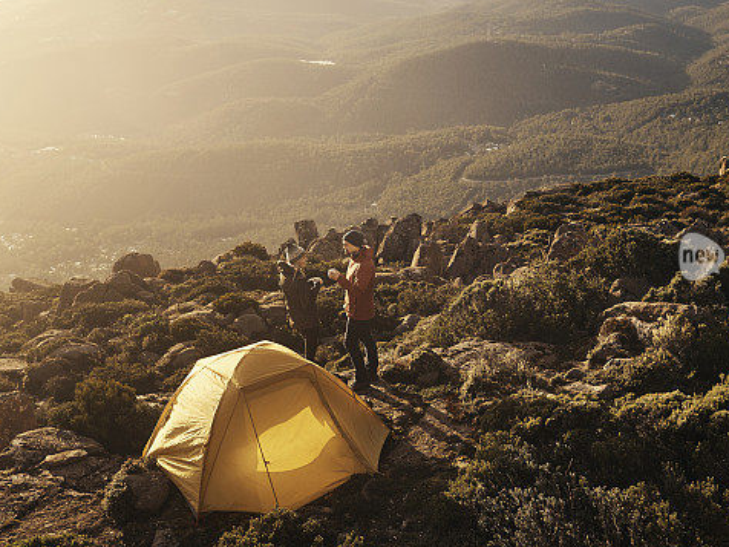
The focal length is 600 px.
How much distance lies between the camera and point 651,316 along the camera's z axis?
1437 cm

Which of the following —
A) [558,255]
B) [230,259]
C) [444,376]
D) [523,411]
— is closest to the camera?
[523,411]

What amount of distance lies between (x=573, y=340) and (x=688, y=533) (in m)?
7.61

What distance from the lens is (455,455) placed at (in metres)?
11.2

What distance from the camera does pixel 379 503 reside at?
10434mm

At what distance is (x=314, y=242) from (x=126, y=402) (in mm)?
23290

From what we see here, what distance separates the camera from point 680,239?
64.3 feet

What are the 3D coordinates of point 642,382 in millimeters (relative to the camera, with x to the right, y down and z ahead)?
(5616, 2195, 11792)

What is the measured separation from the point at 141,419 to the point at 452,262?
1692cm

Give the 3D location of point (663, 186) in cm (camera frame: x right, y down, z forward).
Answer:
(2348, -682, 4528)

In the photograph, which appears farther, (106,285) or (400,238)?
(400,238)

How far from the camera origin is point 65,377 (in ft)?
56.7

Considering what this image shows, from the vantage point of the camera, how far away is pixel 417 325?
776 inches

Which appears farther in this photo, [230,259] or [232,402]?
[230,259]

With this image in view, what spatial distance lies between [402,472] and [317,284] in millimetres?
5383

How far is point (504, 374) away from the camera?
12728mm

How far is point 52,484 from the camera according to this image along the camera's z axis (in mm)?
11995

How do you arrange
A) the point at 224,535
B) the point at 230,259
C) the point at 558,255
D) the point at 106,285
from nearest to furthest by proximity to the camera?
the point at 224,535 → the point at 558,255 → the point at 106,285 → the point at 230,259

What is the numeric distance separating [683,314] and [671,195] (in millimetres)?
33233

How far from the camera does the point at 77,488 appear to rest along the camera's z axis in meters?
12.2

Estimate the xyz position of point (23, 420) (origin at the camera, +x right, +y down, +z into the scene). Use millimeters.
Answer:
(-8030, 3476, 14944)

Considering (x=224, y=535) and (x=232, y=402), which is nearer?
(x=224, y=535)

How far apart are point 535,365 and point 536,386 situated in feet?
5.03
